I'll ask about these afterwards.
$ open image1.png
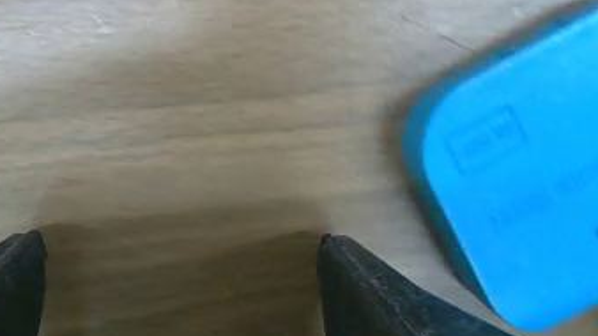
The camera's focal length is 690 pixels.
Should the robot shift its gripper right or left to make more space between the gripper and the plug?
left
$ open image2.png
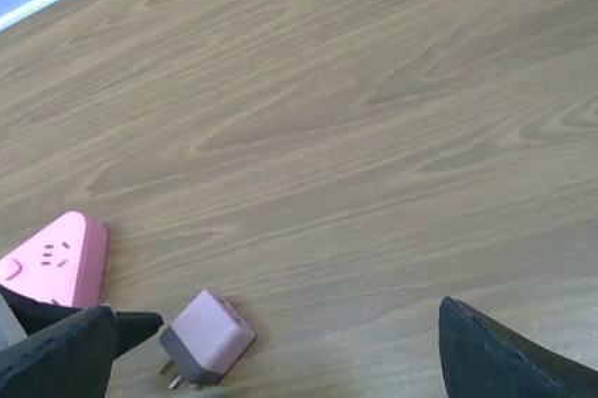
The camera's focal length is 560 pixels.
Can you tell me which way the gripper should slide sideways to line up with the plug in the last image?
left
